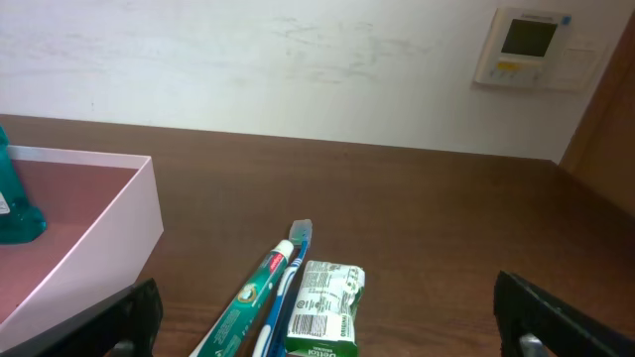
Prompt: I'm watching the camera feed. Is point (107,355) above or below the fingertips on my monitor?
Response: below

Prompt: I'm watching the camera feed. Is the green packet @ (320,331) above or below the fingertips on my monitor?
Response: below

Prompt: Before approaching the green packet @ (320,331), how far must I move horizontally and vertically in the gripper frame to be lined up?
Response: right by 0.004 m, then down by 0.130 m

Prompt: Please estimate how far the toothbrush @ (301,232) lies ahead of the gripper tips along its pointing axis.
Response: about 0.231 m

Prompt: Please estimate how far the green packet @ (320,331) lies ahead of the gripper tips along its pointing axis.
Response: about 0.095 m

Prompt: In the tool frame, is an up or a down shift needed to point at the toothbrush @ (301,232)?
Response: down

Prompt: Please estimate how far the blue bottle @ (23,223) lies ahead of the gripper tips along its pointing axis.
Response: about 0.188 m

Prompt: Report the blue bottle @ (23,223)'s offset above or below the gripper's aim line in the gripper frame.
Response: down by 0.098 m

